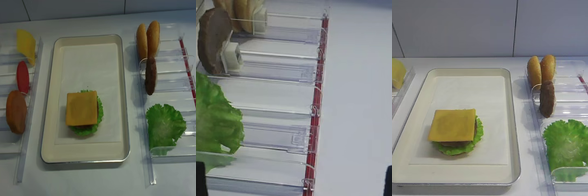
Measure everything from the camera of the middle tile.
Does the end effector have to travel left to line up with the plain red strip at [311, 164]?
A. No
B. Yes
A
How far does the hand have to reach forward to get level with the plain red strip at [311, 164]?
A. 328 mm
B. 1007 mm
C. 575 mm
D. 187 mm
D
